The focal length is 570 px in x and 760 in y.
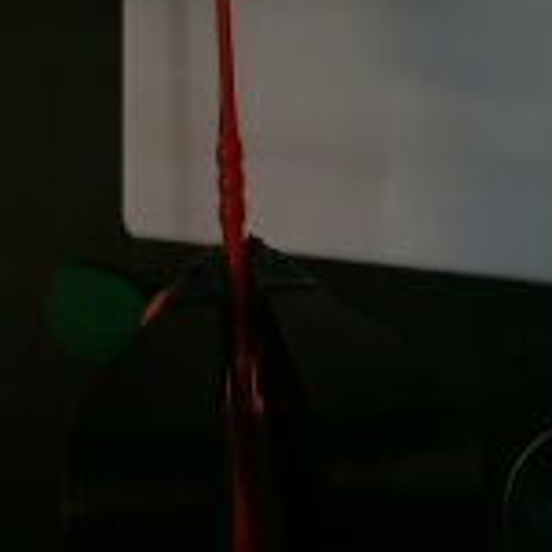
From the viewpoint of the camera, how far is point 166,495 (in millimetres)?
72

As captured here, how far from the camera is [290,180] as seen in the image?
246mm

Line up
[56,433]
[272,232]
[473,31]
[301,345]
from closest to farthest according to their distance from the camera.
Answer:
[301,345], [473,31], [272,232], [56,433]

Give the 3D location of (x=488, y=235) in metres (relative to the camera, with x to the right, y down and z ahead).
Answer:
(0.082, -0.012, 0.234)

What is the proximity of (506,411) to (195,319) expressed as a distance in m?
0.180

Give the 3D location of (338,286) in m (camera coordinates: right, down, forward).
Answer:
(0.026, 0.003, 0.249)

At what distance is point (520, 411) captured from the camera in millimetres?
243

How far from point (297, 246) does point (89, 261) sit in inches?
4.07

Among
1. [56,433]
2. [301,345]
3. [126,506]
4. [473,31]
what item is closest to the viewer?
[126,506]

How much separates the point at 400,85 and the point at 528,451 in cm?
11.5

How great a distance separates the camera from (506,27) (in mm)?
219

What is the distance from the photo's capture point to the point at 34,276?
28.2cm

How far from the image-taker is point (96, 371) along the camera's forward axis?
0.931ft

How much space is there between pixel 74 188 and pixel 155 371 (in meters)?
0.203

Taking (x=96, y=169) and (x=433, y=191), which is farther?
(x=96, y=169)

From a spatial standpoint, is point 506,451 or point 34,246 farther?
point 34,246

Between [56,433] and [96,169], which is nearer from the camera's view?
[96,169]

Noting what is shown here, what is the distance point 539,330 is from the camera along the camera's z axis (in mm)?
236

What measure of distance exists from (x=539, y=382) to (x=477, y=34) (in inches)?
4.10

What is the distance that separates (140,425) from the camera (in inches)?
3.00

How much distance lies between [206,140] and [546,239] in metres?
0.139

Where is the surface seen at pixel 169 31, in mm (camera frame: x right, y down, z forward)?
(-47, -81, 245)

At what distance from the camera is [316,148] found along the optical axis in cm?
24.1
